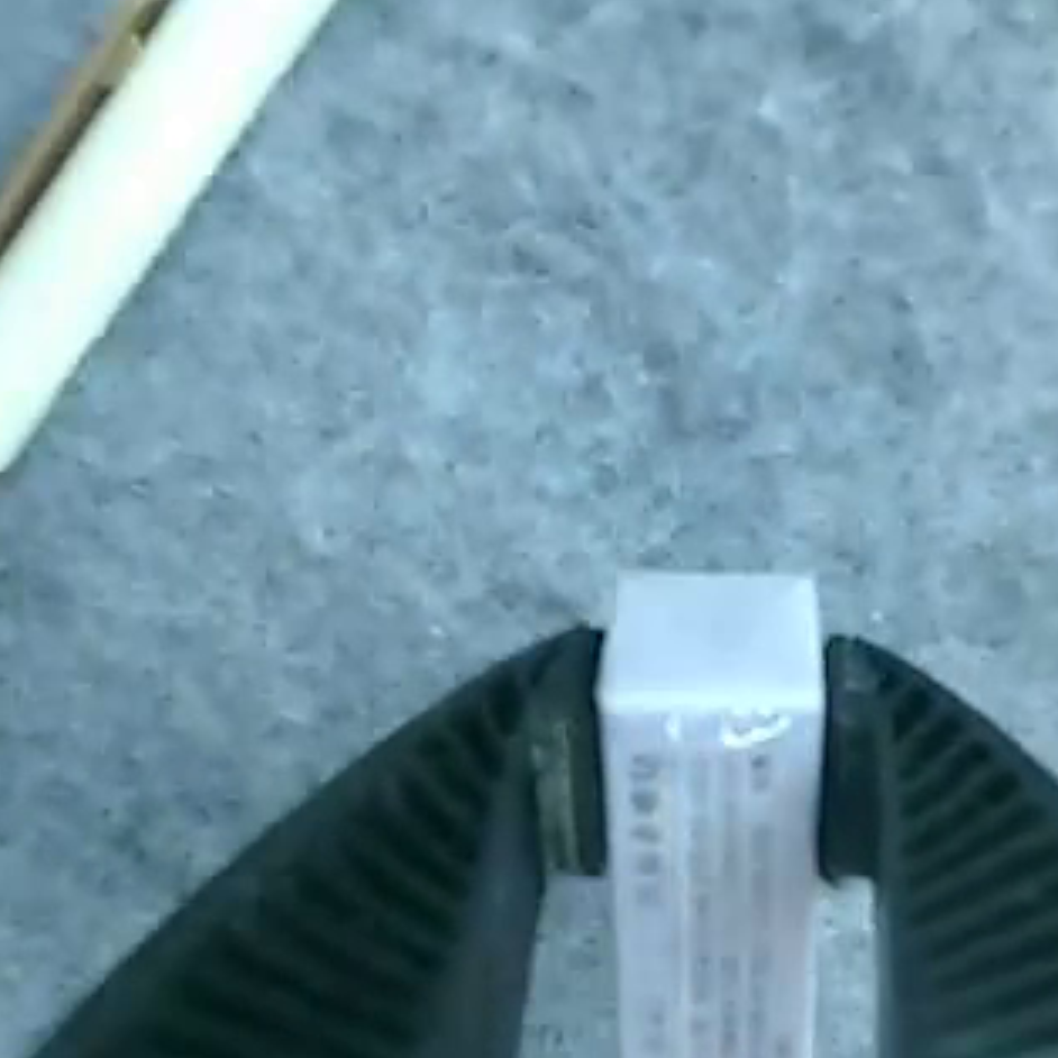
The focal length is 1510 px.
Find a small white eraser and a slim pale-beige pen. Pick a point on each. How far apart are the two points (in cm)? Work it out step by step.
Small white eraser: pixel (716, 658), depth ≈ 12.1 cm
Slim pale-beige pen: pixel (96, 203), depth ≈ 13.3 cm
Difference in the image plane ≈ 6.6 cm
Depth difference = 13.3 − 12.1 = 1.2 cm
Total distance = √(difference in the image plane² + depth difference²) = √(6.6² + 1.2²) = 6.7 cm
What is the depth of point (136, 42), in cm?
13.2
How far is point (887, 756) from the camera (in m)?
0.113
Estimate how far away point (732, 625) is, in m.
0.126
